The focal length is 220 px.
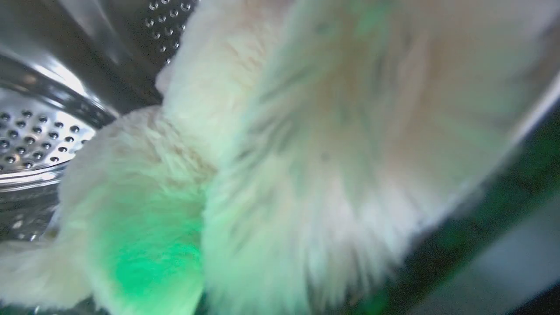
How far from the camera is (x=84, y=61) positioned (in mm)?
228

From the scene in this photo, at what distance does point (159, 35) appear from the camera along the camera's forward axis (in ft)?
0.84

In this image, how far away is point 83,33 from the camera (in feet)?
0.72

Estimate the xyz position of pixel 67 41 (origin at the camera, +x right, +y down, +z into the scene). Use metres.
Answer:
(-0.218, -0.115, 0.212)

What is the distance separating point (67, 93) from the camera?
229mm

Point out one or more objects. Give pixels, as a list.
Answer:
- plush toy (306, 153)
- steel drum (35, 139)

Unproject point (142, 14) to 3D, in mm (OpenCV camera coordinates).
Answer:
(-154, -157, 238)

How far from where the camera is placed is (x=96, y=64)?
23.6cm

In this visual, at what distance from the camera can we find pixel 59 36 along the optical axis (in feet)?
0.67

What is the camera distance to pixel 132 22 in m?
0.24

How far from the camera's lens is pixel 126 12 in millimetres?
229
